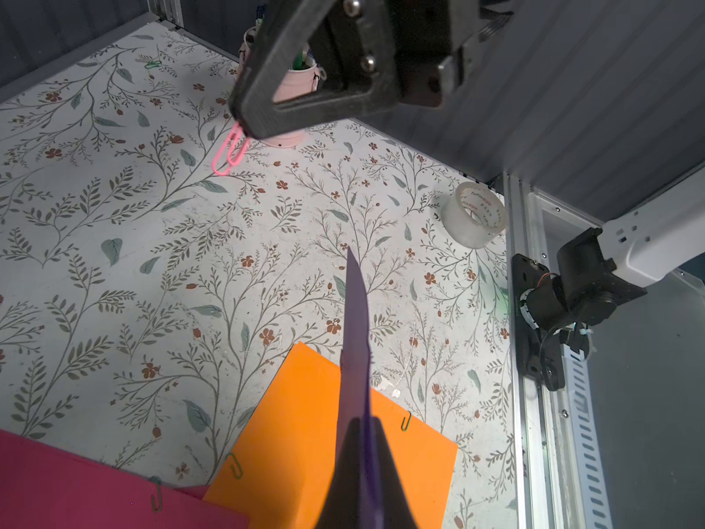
<question>Of the spot at (277,112) and the pink paperclip located at (229,154), which one is farther from the camera?</question>
<answer>the pink paperclip located at (229,154)</answer>
<question>Distance from the spot at (519,365) to the pink paperclip located at (229,154)?</question>
<answer>49.1 cm</answer>
<question>i need the depth for the spot at (402,224)</question>
<answer>46.9 cm</answer>
<question>I want to know how far the spot at (216,218) is from the spot at (277,112).</question>
<answer>28.9 cm</answer>
<question>Please tell me the depth of the spot at (147,436) as seen from the camera.</question>
<answer>26.0 cm</answer>
<question>For this image, determine the depth of the spot at (98,248).</question>
<answer>32.2 cm</answer>
<question>what depth is the spot at (216,218) at</question>
<answer>37.8 cm</answer>
<question>Which is further into the scene, the spot at (519,365) or the spot at (335,359)?</question>
<answer>the spot at (519,365)</answer>
